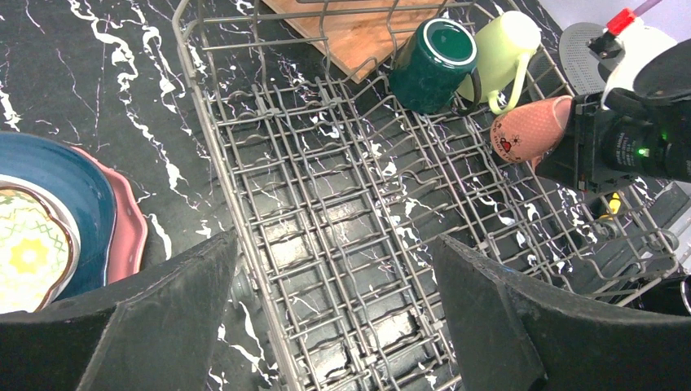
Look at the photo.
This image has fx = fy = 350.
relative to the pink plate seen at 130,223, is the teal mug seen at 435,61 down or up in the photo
up
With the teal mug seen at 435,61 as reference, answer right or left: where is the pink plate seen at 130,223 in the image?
left
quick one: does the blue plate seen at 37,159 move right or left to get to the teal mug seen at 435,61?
right
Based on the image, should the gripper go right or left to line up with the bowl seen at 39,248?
left
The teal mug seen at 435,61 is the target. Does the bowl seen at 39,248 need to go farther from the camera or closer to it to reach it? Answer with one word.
farther
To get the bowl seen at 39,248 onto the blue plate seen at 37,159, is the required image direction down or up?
up
